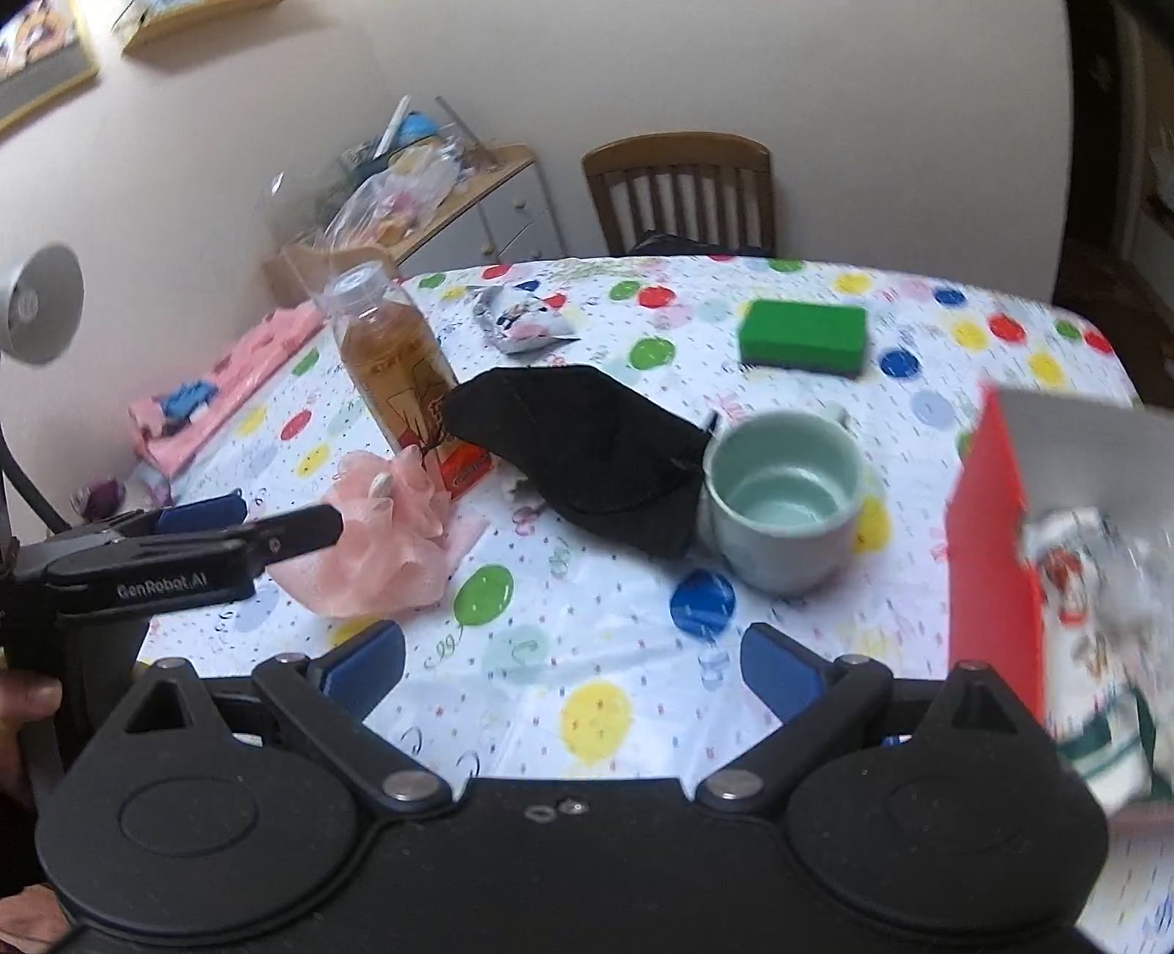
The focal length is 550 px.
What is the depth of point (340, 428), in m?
0.523
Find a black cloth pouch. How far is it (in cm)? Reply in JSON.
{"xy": [588, 447], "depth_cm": 34.4}
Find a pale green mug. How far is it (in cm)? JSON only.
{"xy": [786, 491], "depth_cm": 30.5}
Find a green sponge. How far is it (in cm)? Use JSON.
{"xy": [804, 332], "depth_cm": 38.8}
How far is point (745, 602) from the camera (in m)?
0.288
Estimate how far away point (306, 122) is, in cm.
85.0
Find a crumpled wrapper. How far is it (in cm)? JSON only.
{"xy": [524, 323], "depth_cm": 49.7}
